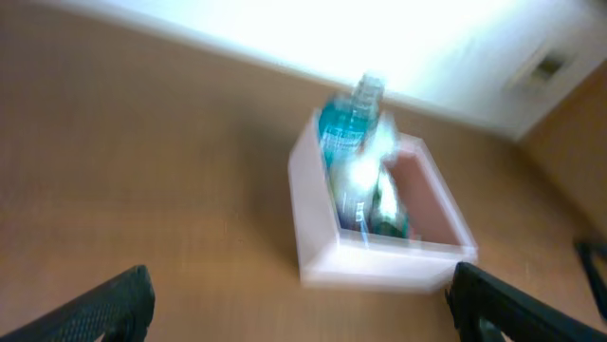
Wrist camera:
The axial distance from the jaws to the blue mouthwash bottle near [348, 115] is 30 cm.
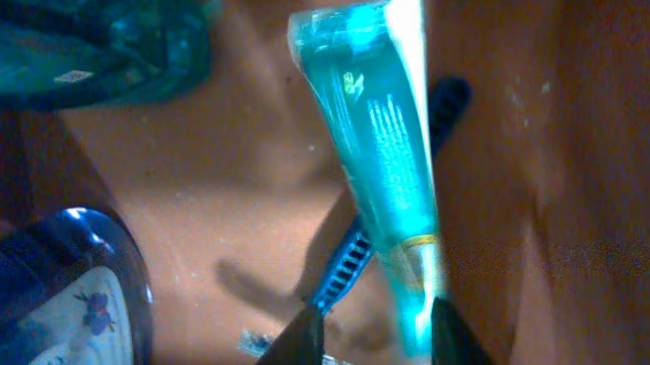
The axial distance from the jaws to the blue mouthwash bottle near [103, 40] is 2 cm.
